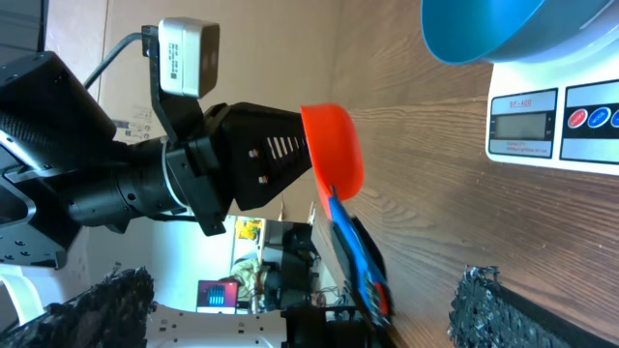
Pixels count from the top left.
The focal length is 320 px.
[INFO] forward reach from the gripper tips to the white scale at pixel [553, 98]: 18 cm
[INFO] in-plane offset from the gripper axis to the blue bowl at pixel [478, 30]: Right: 16 cm, up: 7 cm
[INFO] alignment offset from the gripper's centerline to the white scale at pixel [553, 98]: Right: 19 cm, up: 2 cm
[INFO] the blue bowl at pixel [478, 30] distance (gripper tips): 30 cm
